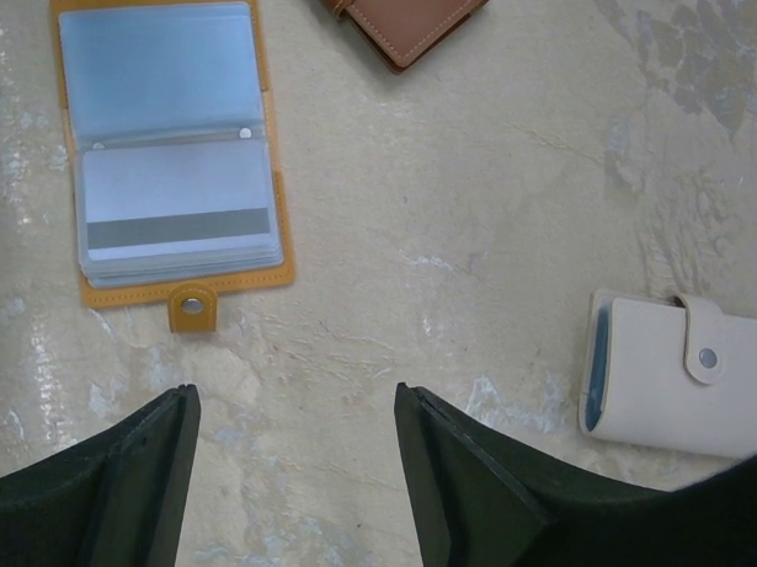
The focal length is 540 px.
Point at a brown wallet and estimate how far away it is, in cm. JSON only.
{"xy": [405, 10], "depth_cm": 27.3}
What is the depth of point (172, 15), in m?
0.269
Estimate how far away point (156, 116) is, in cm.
26.4
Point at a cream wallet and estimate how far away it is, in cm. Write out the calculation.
Position in the image: (684, 363)
Opposite edges: (678, 449), (696, 296)
Size in pixels = sqrt((696 - 678)**2 + (449 - 296)**2) = 154 px
Actual size ~ 8.0 cm
Distance = focal length * actual size / size in pixels = 540 * 8.0 / 154 = 28.1 cm
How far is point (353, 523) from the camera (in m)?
0.265
